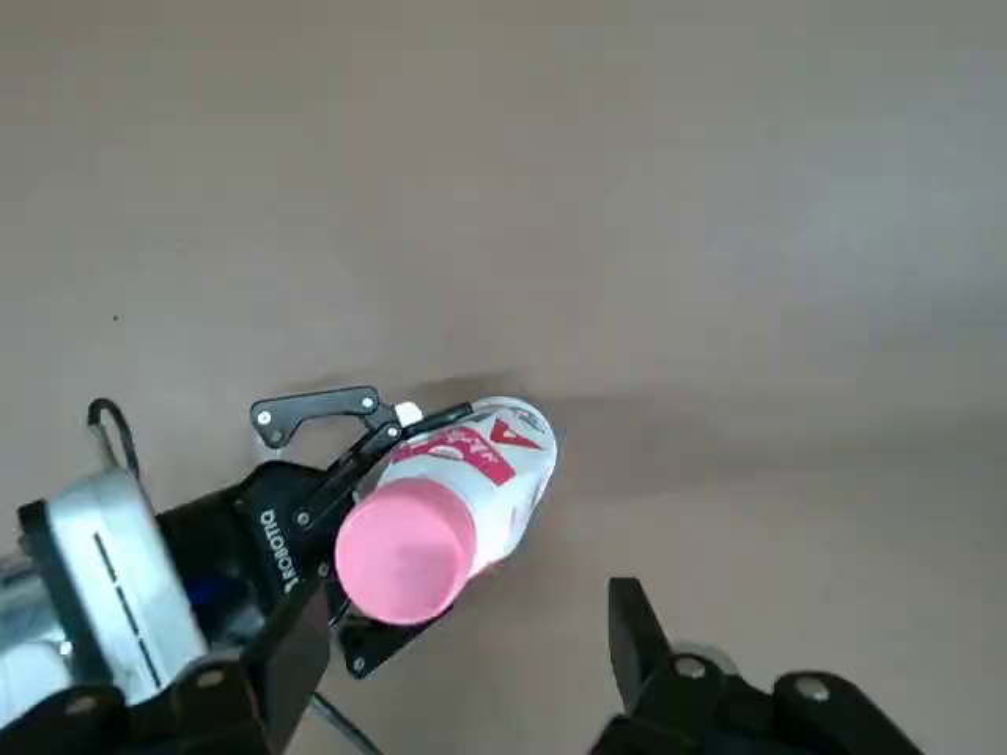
1. Does the width of the pink cap exceed 64 millimetres? Answer yes or no.
No.
2. Let me know the depth of the bottle.
170 millimetres or so.
3. How far apart are the bottle at pixel column 449, row 510 and the pink cap at pixel column 406, row 541 in real space, point to point?
Roughly 14 millimetres in a straight line.
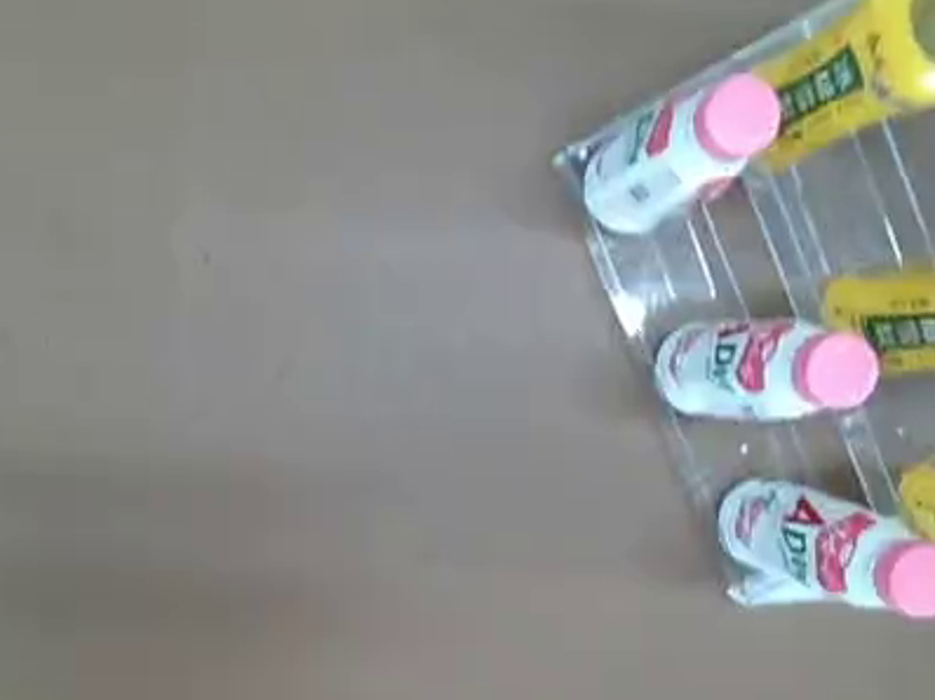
4. Let me know the depth of the pink cap at pixel column 738, row 116.
448 millimetres or so.
5. How far apart are the bottle at pixel column 781, row 367 and the pink cap at pixel column 738, row 116 in real space, point to point?
Roughly 132 millimetres in a straight line.
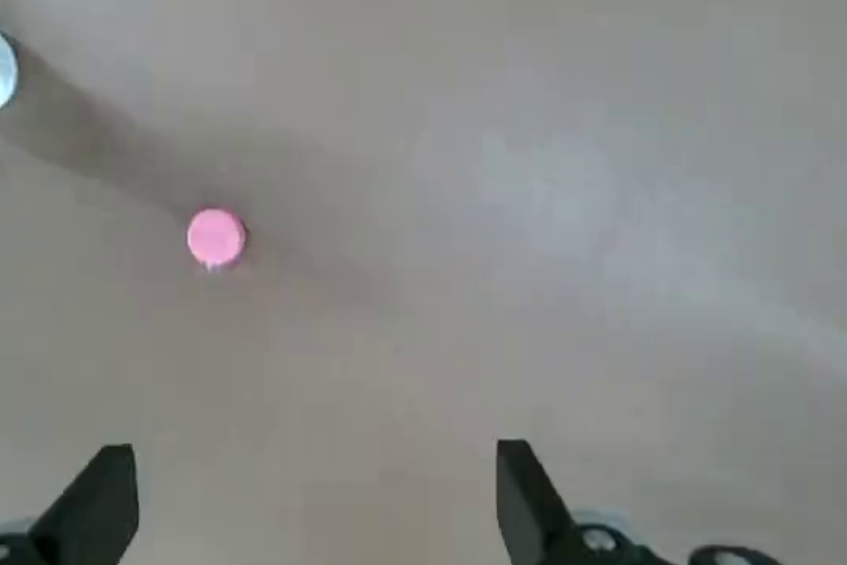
6. Let me know the depth of the pink cap.
432 millimetres or so.
